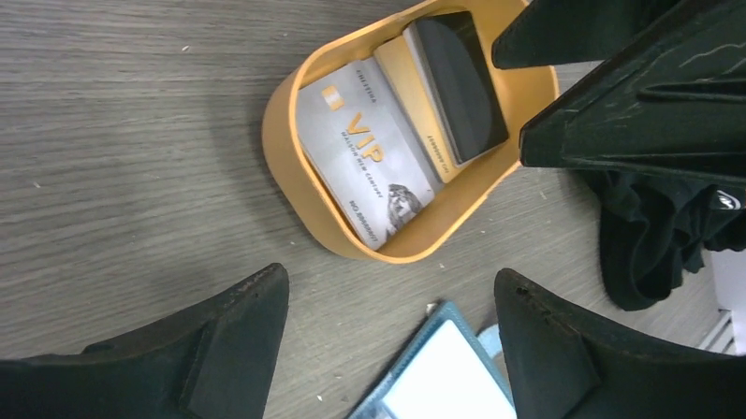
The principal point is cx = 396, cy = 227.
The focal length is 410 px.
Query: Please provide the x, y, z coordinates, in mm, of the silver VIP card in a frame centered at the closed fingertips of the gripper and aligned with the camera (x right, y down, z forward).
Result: [-15, -58, 57]
